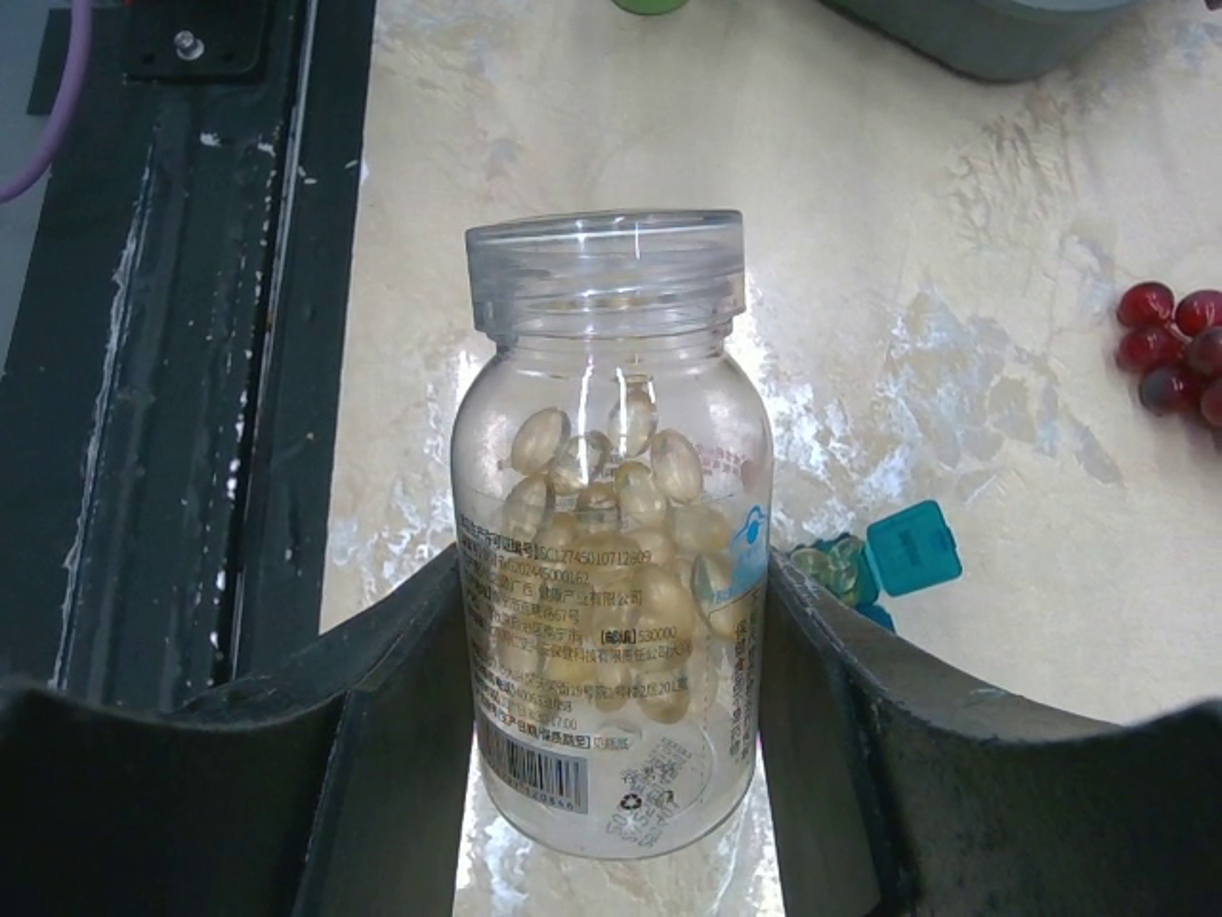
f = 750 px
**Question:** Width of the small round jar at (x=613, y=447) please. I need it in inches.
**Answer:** Best guess: 2 inches.

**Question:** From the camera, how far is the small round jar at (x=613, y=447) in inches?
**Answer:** 4 inches from the camera.

